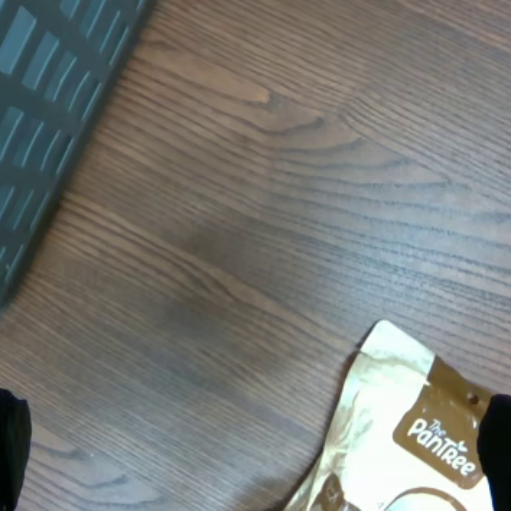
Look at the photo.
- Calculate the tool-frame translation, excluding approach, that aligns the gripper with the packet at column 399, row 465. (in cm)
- Move the gripper 9.7 centimeters to the right and 17.9 centimeters down.
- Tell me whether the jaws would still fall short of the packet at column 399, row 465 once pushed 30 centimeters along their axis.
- No.
